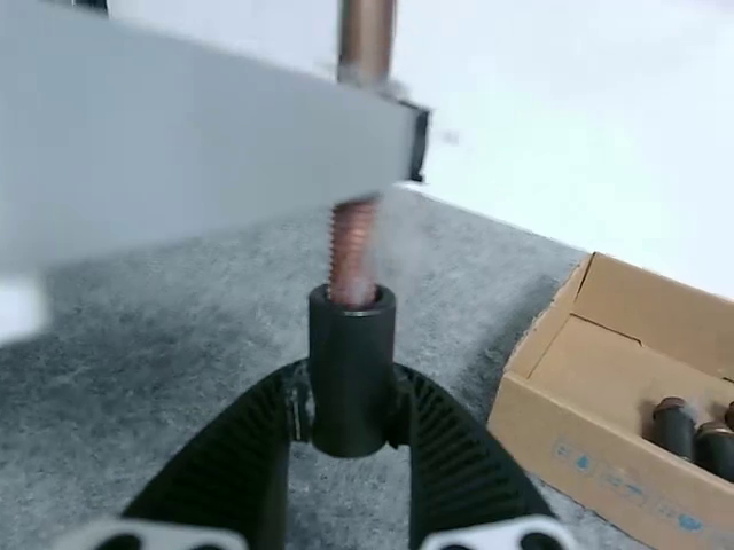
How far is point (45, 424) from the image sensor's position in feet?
0.799

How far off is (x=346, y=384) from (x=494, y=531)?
4.0 cm

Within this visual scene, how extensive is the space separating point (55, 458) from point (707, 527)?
276mm

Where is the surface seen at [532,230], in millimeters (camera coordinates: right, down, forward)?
(138, -41, 470)

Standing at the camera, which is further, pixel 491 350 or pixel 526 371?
pixel 491 350

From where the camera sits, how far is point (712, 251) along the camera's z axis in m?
0.401

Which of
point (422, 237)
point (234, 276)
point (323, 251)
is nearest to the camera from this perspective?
point (234, 276)

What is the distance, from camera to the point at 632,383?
1.018ft

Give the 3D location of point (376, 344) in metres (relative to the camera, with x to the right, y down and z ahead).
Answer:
(-0.001, 0.014, 0.102)

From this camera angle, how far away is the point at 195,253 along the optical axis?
37.9 cm

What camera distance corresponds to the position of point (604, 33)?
1.240 feet

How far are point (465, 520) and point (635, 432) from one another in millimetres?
239

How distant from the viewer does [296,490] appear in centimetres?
22.9

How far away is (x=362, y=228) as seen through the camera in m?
0.097

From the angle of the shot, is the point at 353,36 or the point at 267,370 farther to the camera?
the point at 267,370

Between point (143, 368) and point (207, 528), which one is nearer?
point (207, 528)

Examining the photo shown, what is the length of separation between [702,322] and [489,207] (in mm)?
213

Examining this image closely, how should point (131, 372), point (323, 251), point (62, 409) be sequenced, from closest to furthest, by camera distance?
1. point (62, 409)
2. point (131, 372)
3. point (323, 251)

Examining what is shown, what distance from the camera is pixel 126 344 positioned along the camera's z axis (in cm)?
29.3

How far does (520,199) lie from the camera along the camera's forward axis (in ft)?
1.521

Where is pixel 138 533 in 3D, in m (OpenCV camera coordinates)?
(-0.032, 0.034, 0.069)

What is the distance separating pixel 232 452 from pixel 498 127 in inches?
16.15

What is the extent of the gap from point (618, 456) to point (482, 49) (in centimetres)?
33.7
